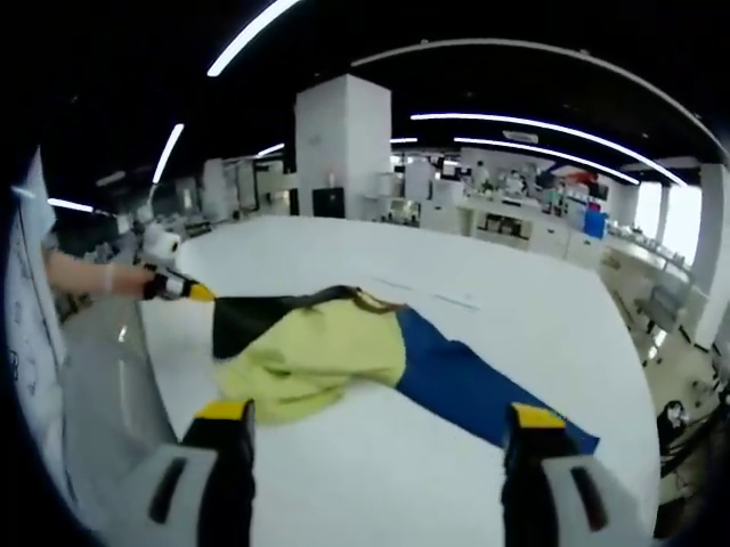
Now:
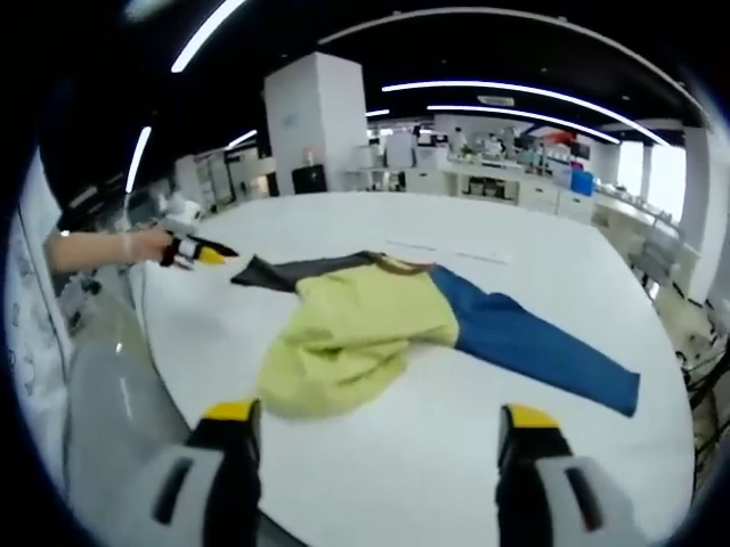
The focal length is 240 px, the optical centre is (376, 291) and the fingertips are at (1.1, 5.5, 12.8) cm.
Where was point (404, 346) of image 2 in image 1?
[345, 380]
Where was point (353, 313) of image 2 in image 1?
[312, 343]
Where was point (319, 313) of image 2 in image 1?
[283, 339]
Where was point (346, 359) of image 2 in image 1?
[291, 382]
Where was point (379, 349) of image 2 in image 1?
[322, 379]
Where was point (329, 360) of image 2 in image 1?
[277, 380]
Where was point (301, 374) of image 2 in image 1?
[252, 386]
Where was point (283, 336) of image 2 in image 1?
[247, 353]
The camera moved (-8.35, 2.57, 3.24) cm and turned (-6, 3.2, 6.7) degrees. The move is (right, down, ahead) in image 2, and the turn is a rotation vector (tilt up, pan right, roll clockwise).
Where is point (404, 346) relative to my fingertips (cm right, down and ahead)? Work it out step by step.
Same point in image 1: (345, 380)
Lens distortion: small
With the camera's turn undone = (345, 380) rotated by (6, -3.2, -6.7) degrees = (341, 357)
Parallax in x = 341 - 404 = -63 px
Pixels from centre = 341 - 376 = -35 px
Depth = (focal length * move right - pixels from centre * move ahead) / parallax = (240 * (-8.35) - (-35) * 3.24) / (-63) = (-2004 - (-113.4)) / (-63) = -1890.6 / (-63) = 30.0 cm
Right of the camera = (x - centre x) * depth / focal length = (404 - 376) * 30.0 / 240 = 3.5 cm
Down from the camera = (y - centre y) * depth / focal length = (346 - 291) * 30.0 / 240 = 6.9 cm
Offset = (right, down, depth) - fingertips = (3.5, 6.9, 30.0) - (1.1, 5.5, 12.8) = (2.4, 1.4, 17.2) cm
Between the fingers? no
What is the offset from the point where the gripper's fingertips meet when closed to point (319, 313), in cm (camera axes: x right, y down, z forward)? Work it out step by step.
Same point in image 1: (283, 339)
Lens distortion: too large to triangulate
Depth by eye ≈ 34.4 cm
Right of the camera = (x - centre x) * depth / focal length = (319 - 376) * 34.4 / 240 = -8.2 cm
Down from the camera = (y - centre y) * depth / focal length = (313 - 291) * 34.4 / 240 = 3.2 cm
Offset = (right, down, depth) - fingertips = (-8.2, 3.2, 34.4) - (1.1, 5.5, 12.8) = (-9.3, -2.3, 21.6) cm
Between the fingers? no
